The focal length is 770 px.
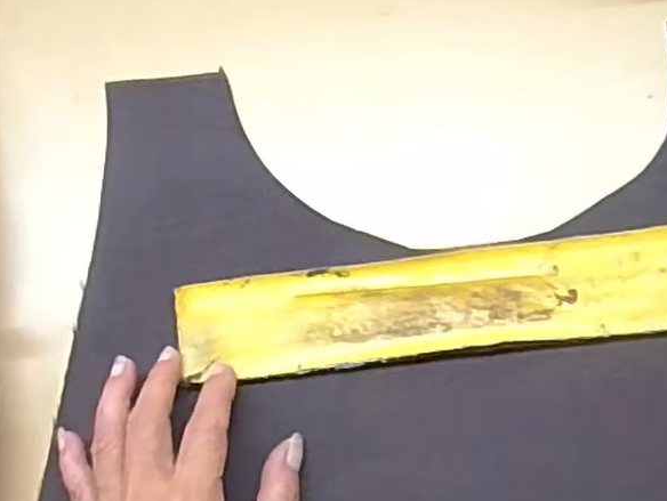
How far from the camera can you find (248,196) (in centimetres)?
37.7

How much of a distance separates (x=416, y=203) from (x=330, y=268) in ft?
0.18

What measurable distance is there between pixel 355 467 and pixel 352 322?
0.212 feet

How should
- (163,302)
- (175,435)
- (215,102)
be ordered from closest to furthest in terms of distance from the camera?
(175,435)
(163,302)
(215,102)

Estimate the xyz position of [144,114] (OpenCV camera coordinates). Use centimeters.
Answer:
(-9.6, -6.9, 39.4)

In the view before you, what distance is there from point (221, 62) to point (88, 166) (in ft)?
0.28

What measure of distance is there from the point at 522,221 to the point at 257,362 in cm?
14.0

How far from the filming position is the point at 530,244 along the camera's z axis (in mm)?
357

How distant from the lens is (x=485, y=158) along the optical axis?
0.39 metres

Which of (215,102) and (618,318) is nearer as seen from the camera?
(618,318)

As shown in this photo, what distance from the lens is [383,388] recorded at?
339mm

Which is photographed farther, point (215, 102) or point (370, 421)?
point (215, 102)

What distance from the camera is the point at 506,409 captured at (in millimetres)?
330

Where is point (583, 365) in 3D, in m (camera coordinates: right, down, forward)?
(0.108, 0.050, 0.336)

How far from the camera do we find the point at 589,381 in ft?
1.09

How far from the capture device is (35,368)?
1.145 feet

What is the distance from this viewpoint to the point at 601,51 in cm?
39.9

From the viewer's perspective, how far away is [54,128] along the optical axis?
0.39 metres

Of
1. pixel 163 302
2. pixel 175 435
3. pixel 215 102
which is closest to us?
pixel 175 435

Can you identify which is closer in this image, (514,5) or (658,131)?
(658,131)

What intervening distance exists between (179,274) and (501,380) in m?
0.15

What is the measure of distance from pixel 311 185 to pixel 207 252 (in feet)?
0.20

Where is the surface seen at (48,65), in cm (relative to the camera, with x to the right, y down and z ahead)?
(-14.9, -9.6, 40.2)
